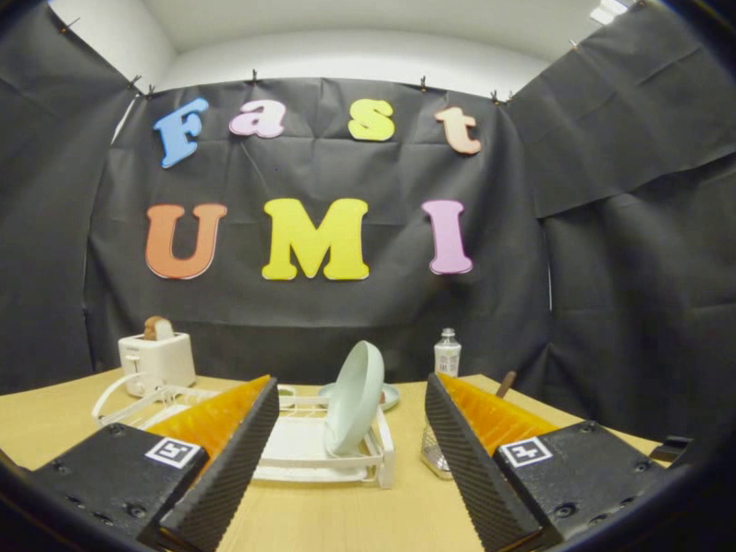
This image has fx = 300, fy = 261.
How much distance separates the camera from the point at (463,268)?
Around 102.5 cm
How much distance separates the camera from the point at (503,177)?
Around 106.8 cm
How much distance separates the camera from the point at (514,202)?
Around 104.5 cm
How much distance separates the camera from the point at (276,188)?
Around 97.4 cm
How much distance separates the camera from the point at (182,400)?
Around 52.2 cm
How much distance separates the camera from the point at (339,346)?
Around 94.4 cm
